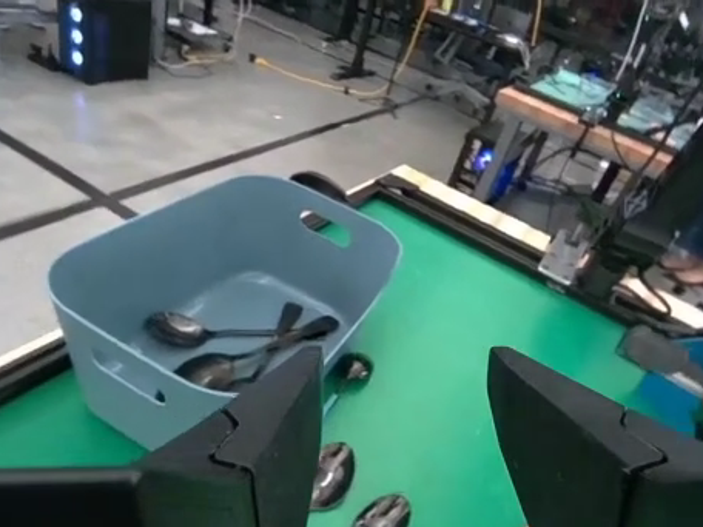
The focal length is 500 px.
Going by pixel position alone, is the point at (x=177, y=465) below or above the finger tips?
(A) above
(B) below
B
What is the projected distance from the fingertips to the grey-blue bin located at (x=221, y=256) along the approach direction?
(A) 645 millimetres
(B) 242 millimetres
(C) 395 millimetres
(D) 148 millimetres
C
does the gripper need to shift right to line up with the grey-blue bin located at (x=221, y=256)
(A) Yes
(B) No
B
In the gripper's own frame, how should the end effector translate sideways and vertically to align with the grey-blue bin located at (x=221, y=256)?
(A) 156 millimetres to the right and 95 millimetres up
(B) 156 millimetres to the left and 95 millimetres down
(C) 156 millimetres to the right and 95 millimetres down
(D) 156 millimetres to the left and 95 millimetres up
B
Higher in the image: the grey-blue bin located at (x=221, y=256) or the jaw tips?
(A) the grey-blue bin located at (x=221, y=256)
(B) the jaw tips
A
